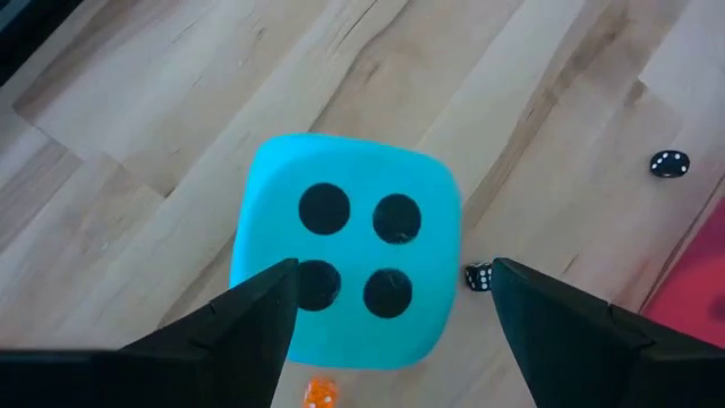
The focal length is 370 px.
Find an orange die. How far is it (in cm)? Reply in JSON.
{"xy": [323, 390], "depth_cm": 19.3}
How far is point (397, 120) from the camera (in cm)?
21.0
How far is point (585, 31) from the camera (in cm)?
22.8
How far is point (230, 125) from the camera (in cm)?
19.7
